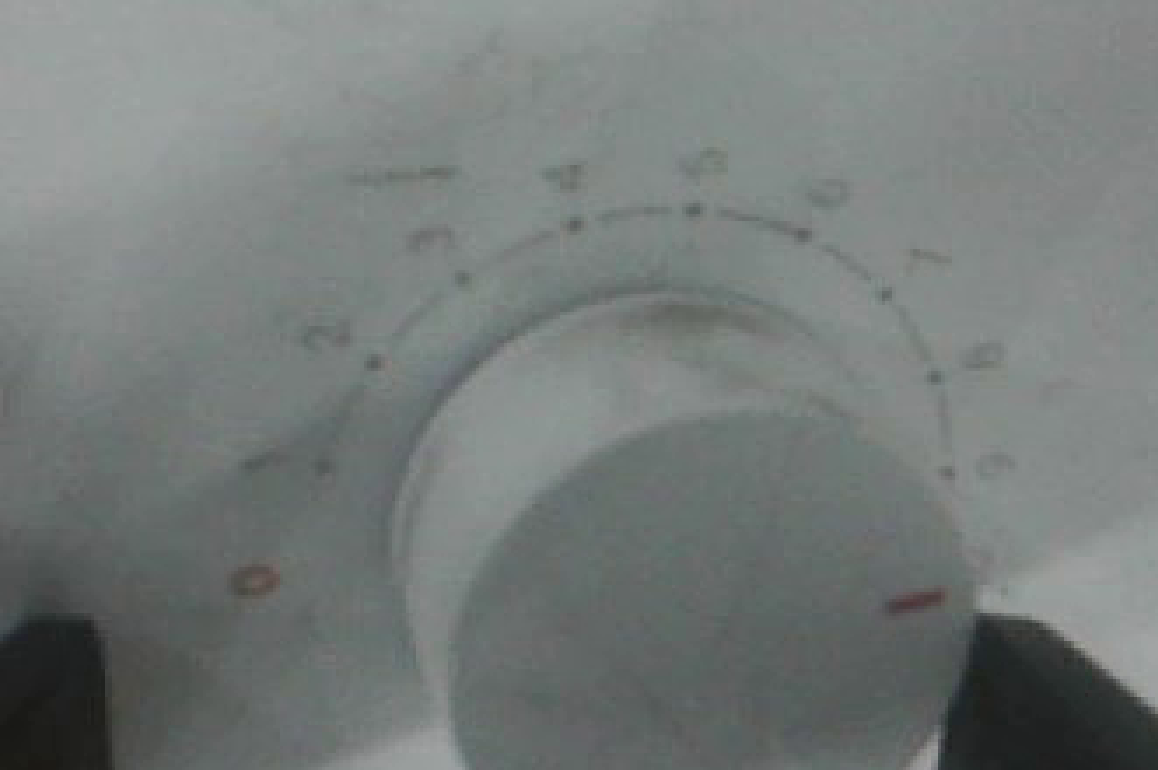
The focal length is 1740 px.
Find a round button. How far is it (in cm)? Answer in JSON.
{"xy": [687, 589], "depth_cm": 11.1}
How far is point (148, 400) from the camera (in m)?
0.12
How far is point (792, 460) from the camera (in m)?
0.11
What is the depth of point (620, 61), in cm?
11.4
